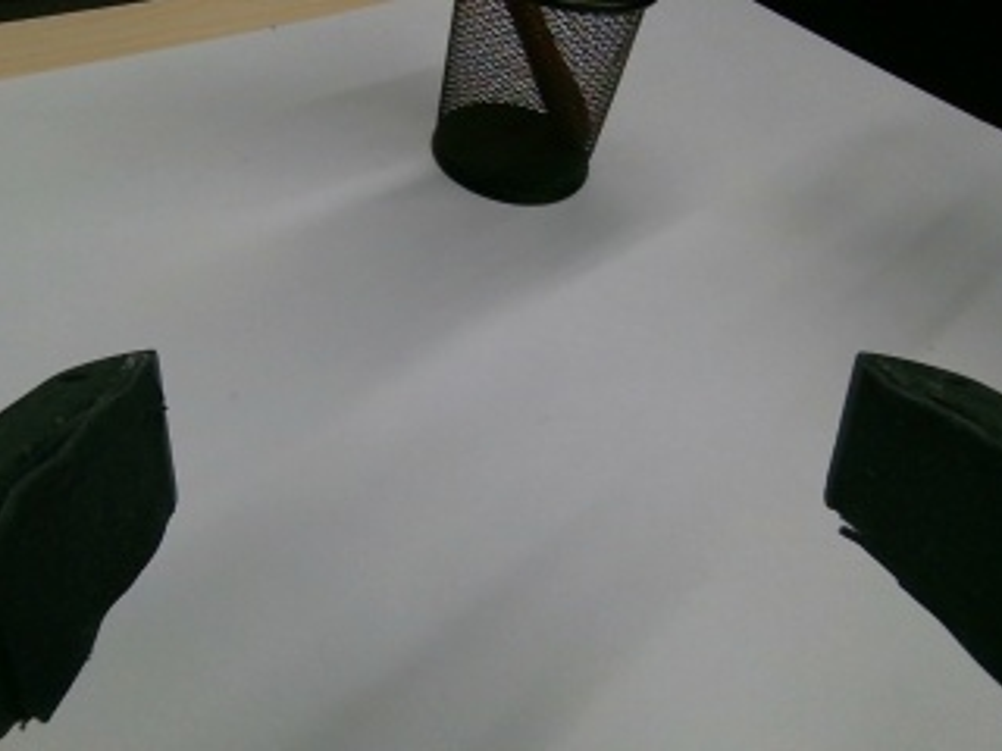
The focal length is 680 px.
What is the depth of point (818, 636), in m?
0.217
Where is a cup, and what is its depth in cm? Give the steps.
Pixel: (533, 95)
Endpoints: (441, 81), (608, 107)
Size in pixels = sqrt((608 - 441)**2 + (107 - 81)**2) = 169 px
True size ~ 7.8 cm
Depth = focal length * true size / size in pixels = 680 * 7.8 / 169 = 31.4 cm
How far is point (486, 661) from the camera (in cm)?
19.5
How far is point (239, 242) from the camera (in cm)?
28.5
